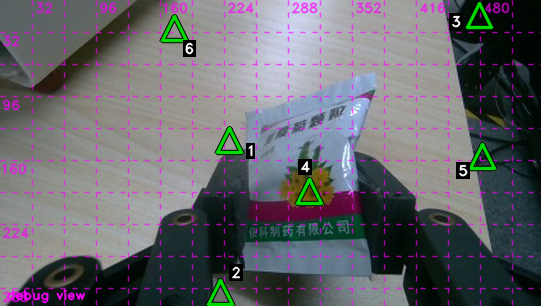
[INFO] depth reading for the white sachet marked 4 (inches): 3.2
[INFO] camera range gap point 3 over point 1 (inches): 36.5
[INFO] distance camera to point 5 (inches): 42.4
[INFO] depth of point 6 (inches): 7.6
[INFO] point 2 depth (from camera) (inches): 4.3
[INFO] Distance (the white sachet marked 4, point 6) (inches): 6.6
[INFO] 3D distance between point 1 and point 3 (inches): 53.6
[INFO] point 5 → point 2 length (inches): 51.0
